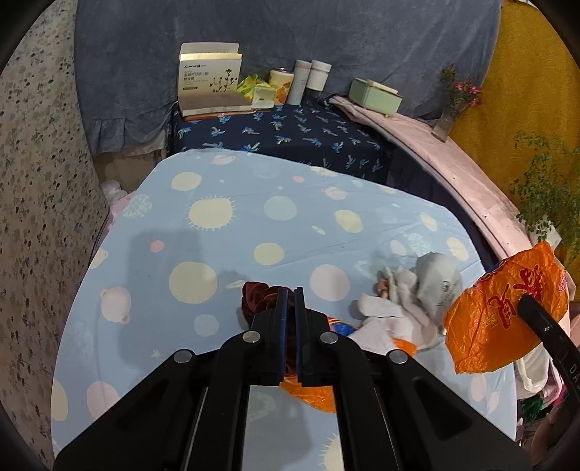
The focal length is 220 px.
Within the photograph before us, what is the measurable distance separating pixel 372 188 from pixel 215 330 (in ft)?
1.191

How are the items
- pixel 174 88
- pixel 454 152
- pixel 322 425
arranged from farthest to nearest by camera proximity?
1. pixel 454 152
2. pixel 174 88
3. pixel 322 425

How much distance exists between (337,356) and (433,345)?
24.5cm

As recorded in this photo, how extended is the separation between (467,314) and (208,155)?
1.439ft

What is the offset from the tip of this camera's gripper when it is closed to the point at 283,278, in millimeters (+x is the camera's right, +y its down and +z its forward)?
(-7, 12, 111)

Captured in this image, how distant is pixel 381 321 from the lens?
0.212m

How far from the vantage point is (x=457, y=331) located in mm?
130

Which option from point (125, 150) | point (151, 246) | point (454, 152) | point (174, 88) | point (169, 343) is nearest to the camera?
point (169, 343)

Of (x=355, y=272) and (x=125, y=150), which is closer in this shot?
(x=355, y=272)

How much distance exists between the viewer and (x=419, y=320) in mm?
204

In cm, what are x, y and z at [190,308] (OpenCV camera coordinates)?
(-9.9, 7.2, 19.7)

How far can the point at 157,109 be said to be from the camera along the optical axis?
0.546 meters

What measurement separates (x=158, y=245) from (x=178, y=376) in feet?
0.746

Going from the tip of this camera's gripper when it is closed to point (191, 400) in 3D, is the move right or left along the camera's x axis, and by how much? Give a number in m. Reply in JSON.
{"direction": "left", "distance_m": 0.029}

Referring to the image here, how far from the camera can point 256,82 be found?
0.642m

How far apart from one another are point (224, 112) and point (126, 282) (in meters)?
0.539

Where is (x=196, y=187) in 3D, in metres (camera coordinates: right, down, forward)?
(-0.144, -0.073, 0.315)

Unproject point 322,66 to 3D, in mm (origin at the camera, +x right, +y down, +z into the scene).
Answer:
(122, -653, 679)

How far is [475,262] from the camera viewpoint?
0.343m

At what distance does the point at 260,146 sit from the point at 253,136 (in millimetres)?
52

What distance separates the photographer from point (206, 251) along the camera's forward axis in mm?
245

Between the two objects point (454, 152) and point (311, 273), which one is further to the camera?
point (454, 152)

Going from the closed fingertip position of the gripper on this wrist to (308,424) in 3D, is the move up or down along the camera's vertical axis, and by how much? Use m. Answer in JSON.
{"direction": "down", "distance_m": 0.134}

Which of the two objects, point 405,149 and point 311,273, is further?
point 405,149

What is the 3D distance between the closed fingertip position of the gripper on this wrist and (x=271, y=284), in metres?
0.106

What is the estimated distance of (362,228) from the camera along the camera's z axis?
12.59 inches

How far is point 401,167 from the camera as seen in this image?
759mm
